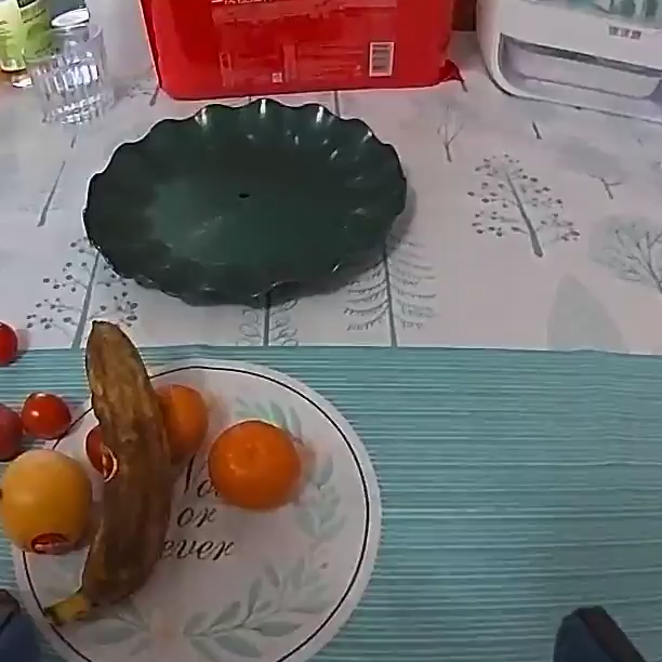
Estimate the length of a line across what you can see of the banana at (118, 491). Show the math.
Actual size ~ 12.6 cm
Edges: (103, 604), (138, 355)
Size in the image = sqrt((138 - 103)**2 + (604 - 355)**2) = 251 px
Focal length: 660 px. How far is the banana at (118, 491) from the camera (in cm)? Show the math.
Depth = focal length * actual size / size in the image = 660 * 12.6 / 251 = 33.1 cm
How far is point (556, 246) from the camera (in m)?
0.456
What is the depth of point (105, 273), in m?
0.461
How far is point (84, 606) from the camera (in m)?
0.311
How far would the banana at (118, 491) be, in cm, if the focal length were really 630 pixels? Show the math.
Depth = focal length * actual size / size in the image = 630 * 12.6 / 251 = 31.6 cm
